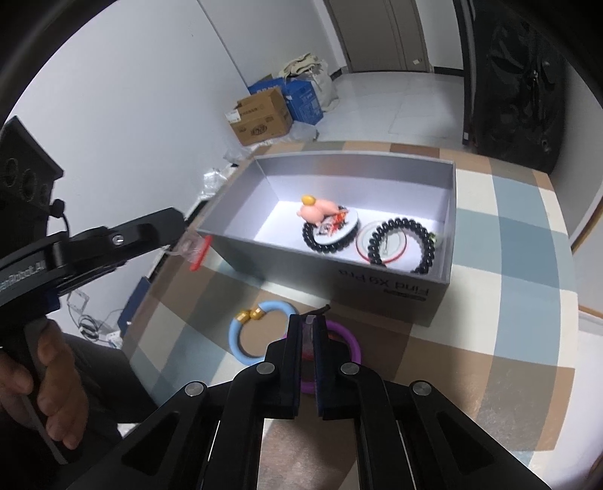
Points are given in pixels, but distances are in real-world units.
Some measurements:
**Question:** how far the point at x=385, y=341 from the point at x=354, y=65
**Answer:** I get 2605 millimeters.

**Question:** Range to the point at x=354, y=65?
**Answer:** It's about 1699 millimeters away.

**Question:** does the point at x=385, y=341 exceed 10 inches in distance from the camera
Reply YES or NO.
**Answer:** NO

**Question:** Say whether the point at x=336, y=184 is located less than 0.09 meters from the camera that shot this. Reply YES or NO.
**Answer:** NO

